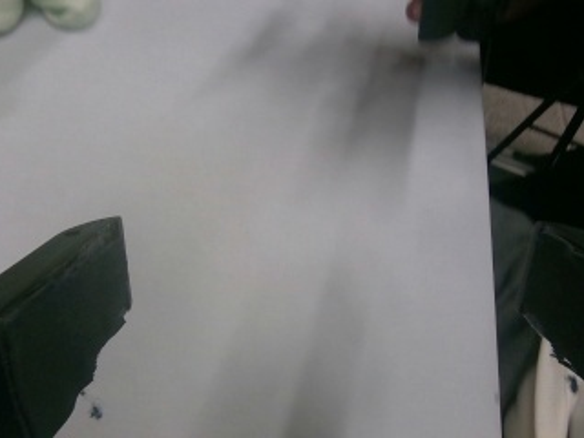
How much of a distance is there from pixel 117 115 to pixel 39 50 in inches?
2.85

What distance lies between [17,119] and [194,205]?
0.101 m

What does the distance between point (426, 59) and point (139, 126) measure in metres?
0.220

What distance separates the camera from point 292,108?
0.788 feet

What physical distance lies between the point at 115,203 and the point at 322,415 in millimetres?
124

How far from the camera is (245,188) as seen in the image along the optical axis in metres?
0.197

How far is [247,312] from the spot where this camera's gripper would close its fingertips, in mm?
60

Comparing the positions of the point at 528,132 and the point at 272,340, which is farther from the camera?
the point at 528,132

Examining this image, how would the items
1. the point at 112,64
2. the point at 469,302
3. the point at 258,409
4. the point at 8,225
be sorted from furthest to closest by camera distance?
1. the point at 112,64
2. the point at 469,302
3. the point at 8,225
4. the point at 258,409

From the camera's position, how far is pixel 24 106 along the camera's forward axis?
0.199 metres

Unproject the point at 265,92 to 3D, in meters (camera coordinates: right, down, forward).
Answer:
(-0.016, -0.078, 0.244)

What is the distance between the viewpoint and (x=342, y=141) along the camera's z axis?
232mm

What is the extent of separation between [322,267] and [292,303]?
0.023 metres

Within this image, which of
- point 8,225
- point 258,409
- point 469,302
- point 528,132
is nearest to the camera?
point 258,409

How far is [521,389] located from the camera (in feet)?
0.646

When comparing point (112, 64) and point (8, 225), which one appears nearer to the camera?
point (8, 225)

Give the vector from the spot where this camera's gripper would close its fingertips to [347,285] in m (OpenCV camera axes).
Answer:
(0.016, 0.022, 0.062)

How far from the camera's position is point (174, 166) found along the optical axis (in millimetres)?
195

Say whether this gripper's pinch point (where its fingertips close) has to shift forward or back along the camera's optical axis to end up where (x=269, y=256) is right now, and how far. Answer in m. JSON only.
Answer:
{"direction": "forward", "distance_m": 0.063}

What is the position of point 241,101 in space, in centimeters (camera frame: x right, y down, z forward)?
(-3.0, -7.0, 23.5)

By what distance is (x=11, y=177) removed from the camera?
0.173 m

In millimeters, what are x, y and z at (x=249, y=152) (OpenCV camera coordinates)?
(-23, -36, 212)

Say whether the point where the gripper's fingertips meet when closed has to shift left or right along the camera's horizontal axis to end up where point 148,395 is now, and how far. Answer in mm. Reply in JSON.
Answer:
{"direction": "left", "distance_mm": 57}

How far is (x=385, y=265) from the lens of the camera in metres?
0.186

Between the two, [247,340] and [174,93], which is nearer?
[247,340]

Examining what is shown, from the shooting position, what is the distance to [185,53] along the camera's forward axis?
0.823 ft

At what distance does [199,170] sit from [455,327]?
140 mm
